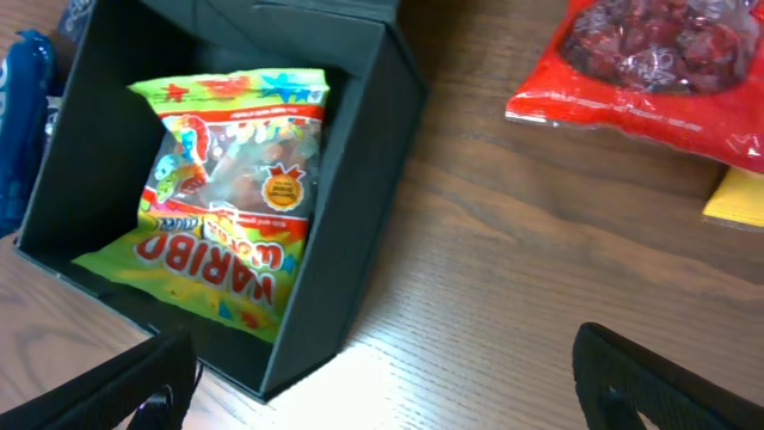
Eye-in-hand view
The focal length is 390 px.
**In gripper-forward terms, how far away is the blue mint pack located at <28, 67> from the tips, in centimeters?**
27.2 cm

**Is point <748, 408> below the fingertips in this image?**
yes

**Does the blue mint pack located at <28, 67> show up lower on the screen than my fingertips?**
no

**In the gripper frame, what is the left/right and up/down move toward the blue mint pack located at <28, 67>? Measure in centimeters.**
29.8 cm to the left / 4.8 cm up

